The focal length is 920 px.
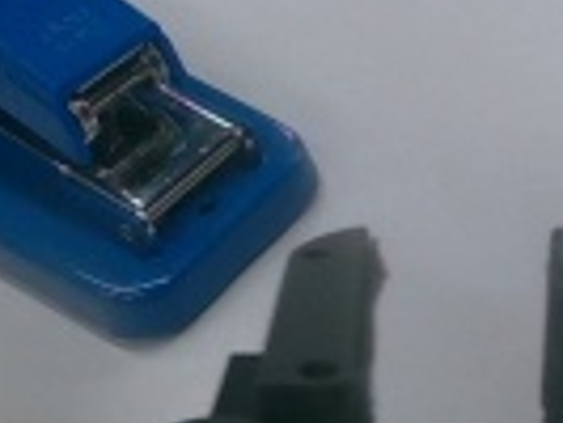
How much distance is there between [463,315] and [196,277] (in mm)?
44

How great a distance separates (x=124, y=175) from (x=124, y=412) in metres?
0.039

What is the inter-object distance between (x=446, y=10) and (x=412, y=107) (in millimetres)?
34

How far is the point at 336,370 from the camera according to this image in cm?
7.6

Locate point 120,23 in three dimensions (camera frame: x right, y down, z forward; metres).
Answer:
(-0.025, -0.030, 0.154)

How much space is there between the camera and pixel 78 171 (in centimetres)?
15.7

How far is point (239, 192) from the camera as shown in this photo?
161 millimetres

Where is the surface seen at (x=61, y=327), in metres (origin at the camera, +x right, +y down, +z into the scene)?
(-0.037, 0.020, 0.160)

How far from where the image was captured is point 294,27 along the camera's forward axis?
0.210 meters

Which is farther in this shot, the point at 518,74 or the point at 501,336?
the point at 518,74

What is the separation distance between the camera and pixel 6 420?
0.149 meters

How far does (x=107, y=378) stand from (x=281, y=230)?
3.9 cm

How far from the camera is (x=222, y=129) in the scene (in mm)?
162

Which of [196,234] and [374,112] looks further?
[374,112]

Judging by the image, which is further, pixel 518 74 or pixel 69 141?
pixel 518 74

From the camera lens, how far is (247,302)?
158mm

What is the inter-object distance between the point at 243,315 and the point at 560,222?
0.058m

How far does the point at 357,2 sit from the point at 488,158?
60 millimetres

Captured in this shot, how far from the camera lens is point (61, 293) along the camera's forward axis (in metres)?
0.158

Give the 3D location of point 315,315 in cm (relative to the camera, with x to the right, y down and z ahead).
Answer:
(0.3, 1.0, 8.4)

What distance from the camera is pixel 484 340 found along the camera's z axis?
0.145 m
